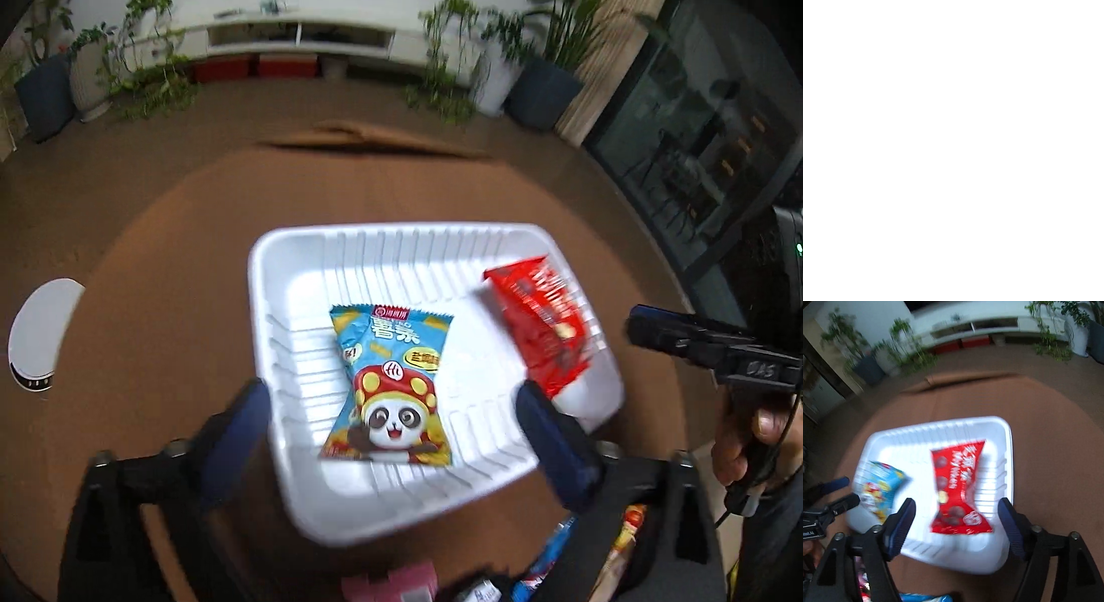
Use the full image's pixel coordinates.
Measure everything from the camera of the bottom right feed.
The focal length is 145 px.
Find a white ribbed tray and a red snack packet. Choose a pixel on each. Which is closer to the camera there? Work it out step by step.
White ribbed tray: pixel (899, 438), depth ≈ 26.4 cm
Red snack packet: pixel (958, 487), depth ≈ 16.6 cm
Depths: 16.6 < 26.4
Answer: red snack packet
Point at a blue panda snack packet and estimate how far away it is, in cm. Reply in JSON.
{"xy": [883, 485], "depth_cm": 21.2}
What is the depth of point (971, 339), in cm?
129.5
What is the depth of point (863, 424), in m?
1.45
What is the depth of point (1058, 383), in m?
0.79
